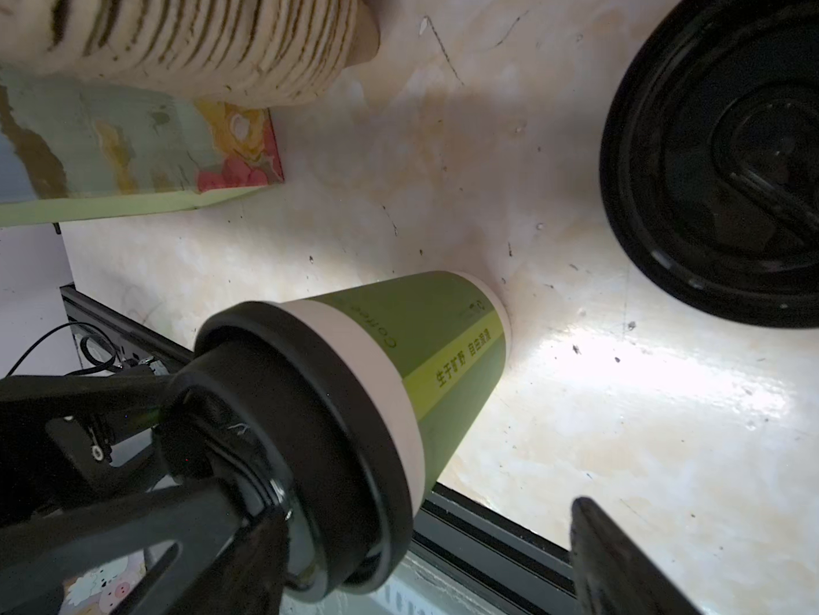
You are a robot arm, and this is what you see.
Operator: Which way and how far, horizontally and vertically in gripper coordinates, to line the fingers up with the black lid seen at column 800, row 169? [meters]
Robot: right 0.105m; up 0.070m
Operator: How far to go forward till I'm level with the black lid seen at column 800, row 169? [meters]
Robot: 0.053m
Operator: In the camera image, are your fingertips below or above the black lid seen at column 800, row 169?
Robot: below
